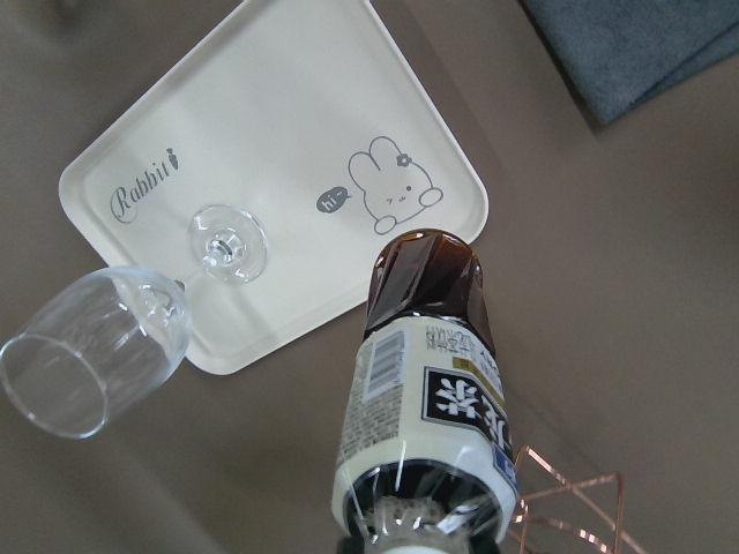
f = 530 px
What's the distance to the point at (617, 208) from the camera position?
About 0.378m from the camera.
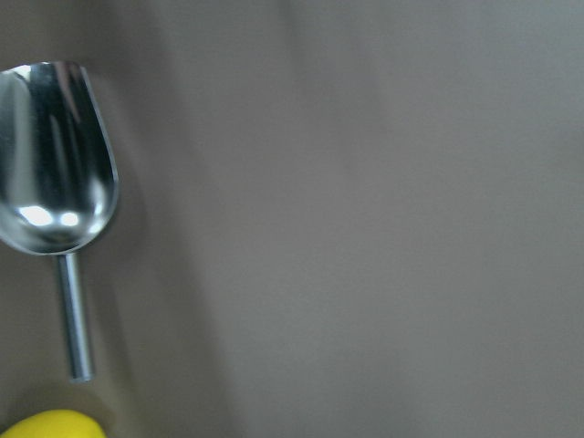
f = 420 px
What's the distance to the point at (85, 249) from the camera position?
About 0.351m from the camera.
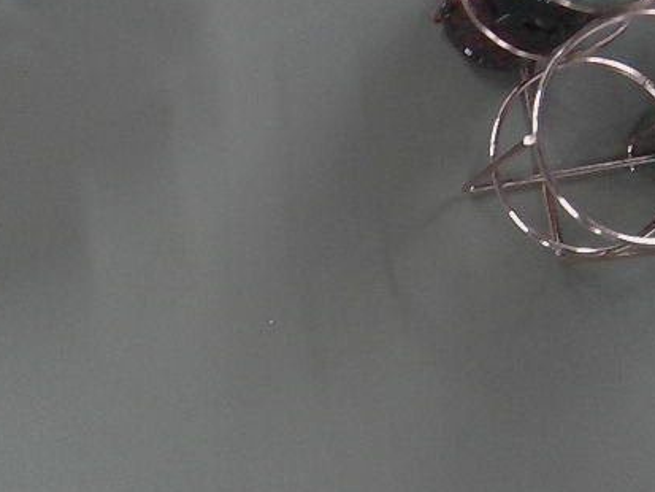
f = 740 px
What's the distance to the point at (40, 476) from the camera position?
About 0.378m from the camera.
